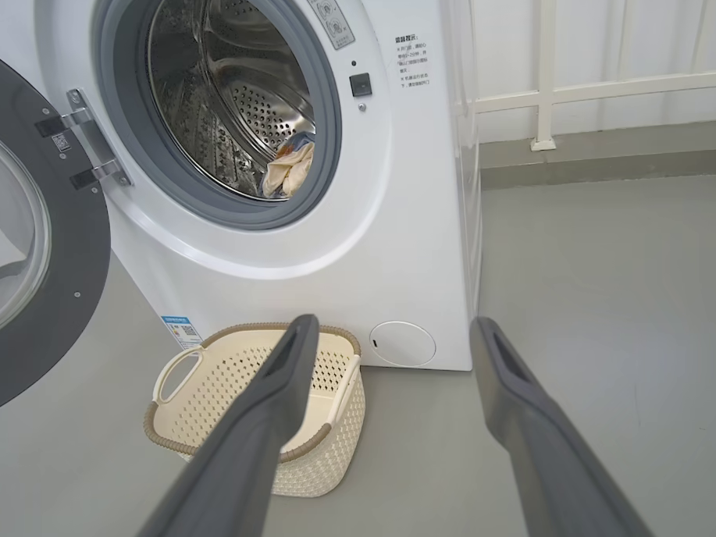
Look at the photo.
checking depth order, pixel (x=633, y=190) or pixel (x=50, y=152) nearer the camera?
Pixel (x=50, y=152)
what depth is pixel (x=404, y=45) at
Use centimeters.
Around 35.1 cm
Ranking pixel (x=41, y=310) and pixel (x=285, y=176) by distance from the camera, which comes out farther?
Pixel (x=285, y=176)
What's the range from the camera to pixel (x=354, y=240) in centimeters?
Around 50.2 cm
